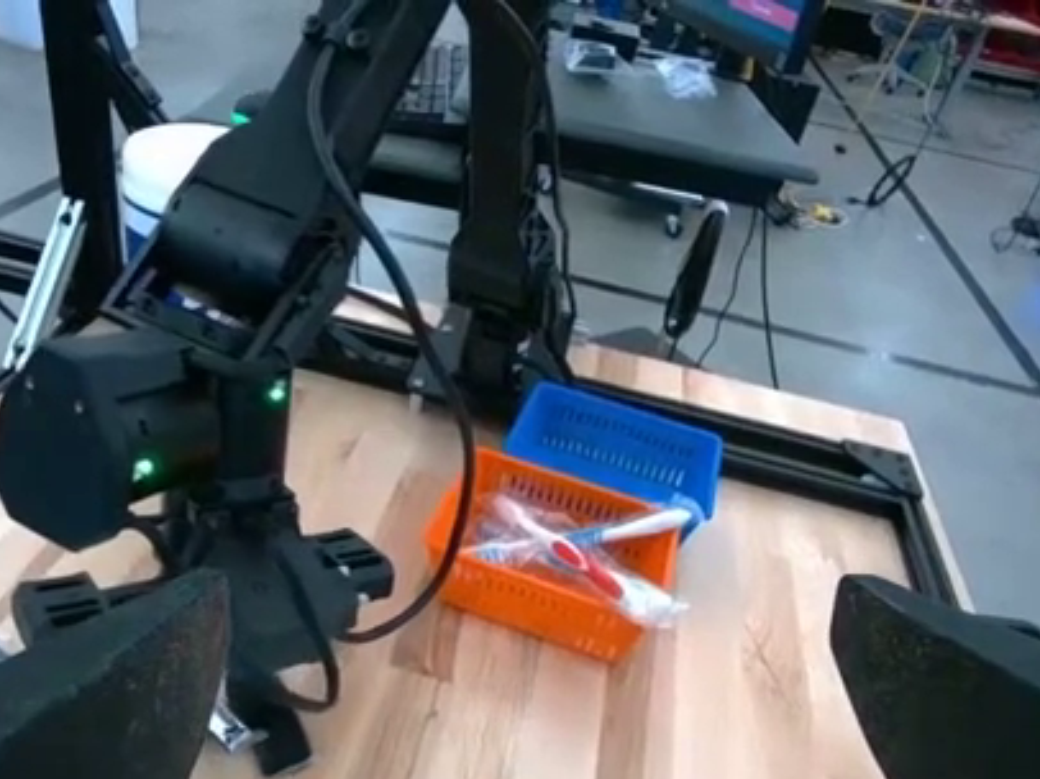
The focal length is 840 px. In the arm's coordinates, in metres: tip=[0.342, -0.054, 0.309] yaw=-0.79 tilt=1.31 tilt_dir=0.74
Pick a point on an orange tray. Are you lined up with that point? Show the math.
Orange tray: pixel (552, 565)
Going straight down, the gripper lands: below the picture
Gap right in the picture ≈ 0.096 m
Gap up in the picture ≈ 0.314 m
Picture right, in the arm's axes = (cos(yaw), sin(yaw)) = (cos(-0.79), sin(-0.79)) = (0.704, -0.710)
Picture up, in the arm's axes = (-sin(yaw), cos(yaw)) = (0.710, 0.704)
Move = gap right · picture right + gap up · picture up = 0.096 · (0.704, -0.710) + 0.314 · (0.710, 0.704) = (0.291, 0.153) m
New position = tip + move = (0.342, -0.054) + (0.291, 0.153) = (0.633, 0.099) m
Distance to move = √(0.291² + 0.153²) = 0.329 m
Lined up (within 0.02 m)? 0.329 ≥ 0.02, so no
